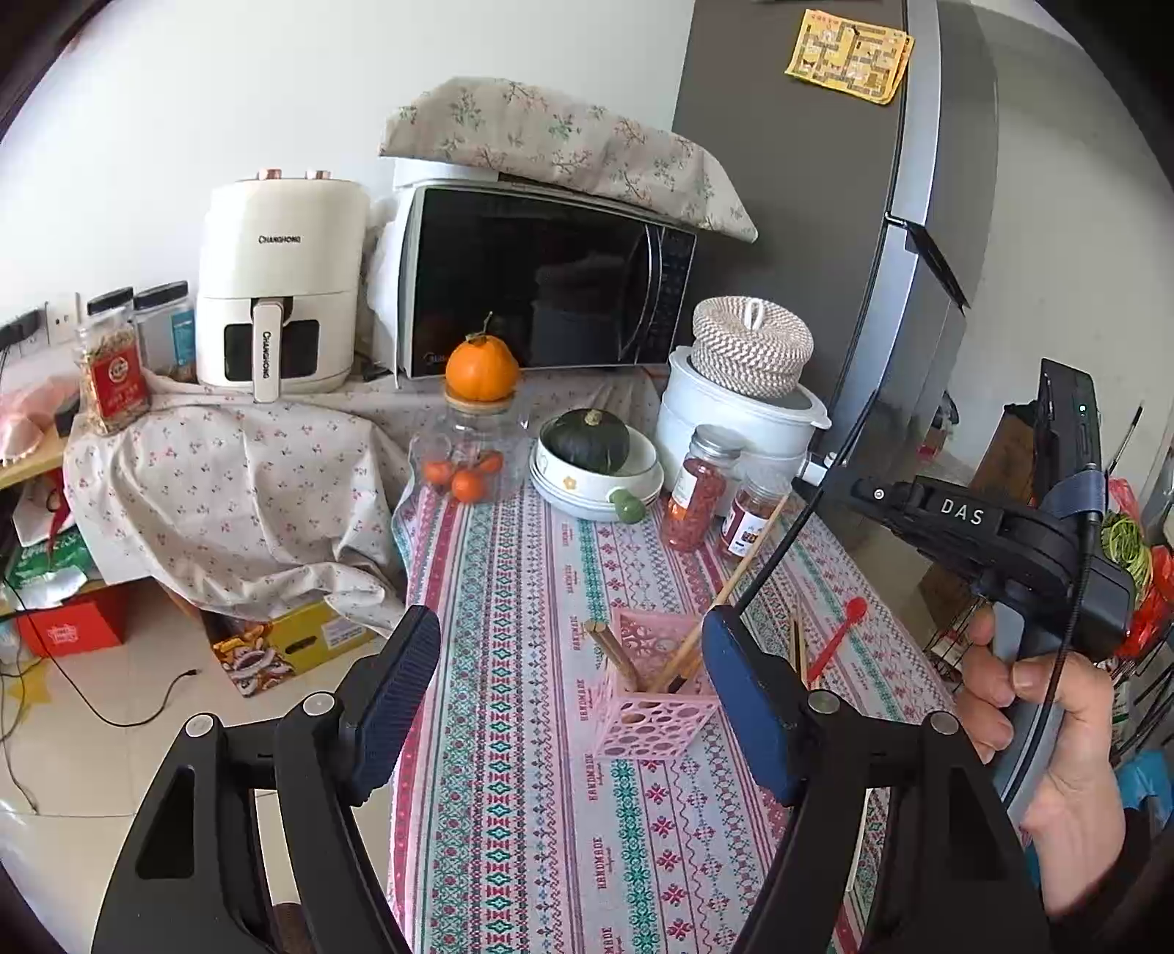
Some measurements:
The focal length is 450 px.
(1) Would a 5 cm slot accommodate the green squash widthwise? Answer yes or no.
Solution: no
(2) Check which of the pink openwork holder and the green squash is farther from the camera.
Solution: green squash
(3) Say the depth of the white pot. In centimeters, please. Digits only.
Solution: 52.5
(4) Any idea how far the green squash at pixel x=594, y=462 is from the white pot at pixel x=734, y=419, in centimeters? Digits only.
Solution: 18.1
